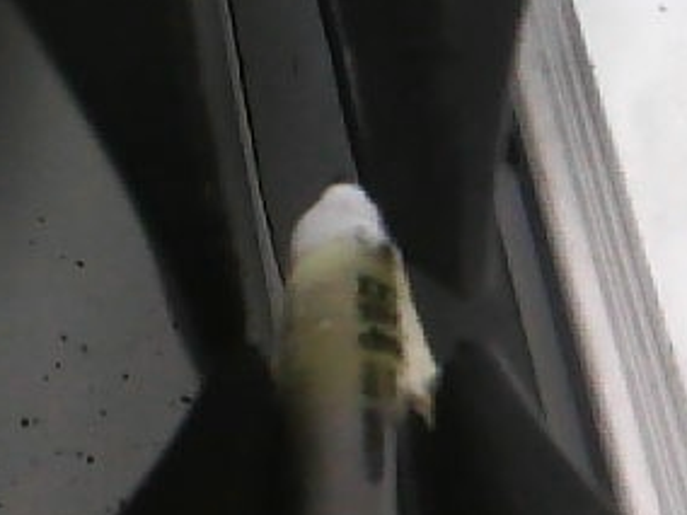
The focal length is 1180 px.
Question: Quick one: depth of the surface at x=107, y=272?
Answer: 114.5 centimetres or so.

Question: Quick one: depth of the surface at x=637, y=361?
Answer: 26.6 centimetres or so.

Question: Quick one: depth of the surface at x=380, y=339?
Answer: 11.9 centimetres or so.

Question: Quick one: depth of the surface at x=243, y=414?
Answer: 9.9 centimetres or so.

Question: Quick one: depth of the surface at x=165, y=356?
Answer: 112.6 centimetres or so.

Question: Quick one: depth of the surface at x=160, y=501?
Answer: 8.8 centimetres or so.

